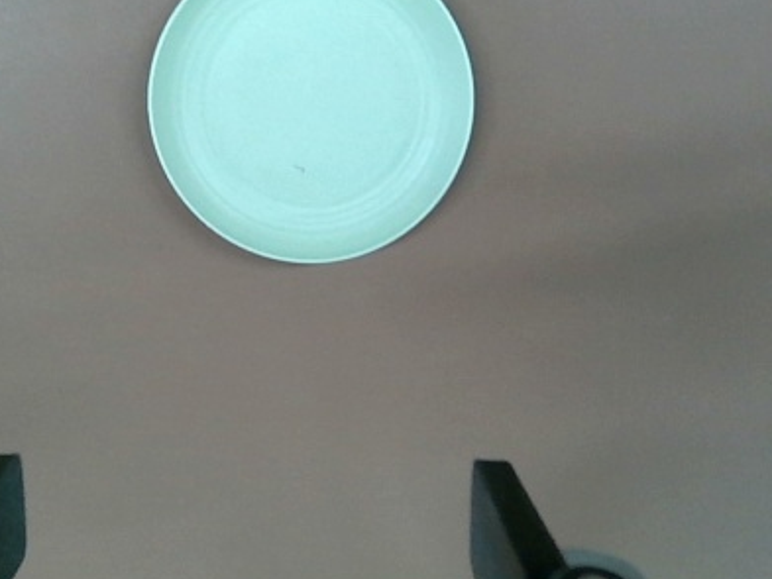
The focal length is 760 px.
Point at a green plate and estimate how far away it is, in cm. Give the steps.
Position in the image: (313, 99)
Edge pixels: (148, 101), (474, 101)
Size in the image = 474 − 148 = 326 px
Real size ≈ 22.6 cm
Distance = focal length × real size ÷ size in the image = 760 × 22.6 ÷ 326 = 52.7 cm
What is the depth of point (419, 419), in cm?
59.2
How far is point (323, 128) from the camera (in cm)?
54.9
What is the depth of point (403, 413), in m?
0.591
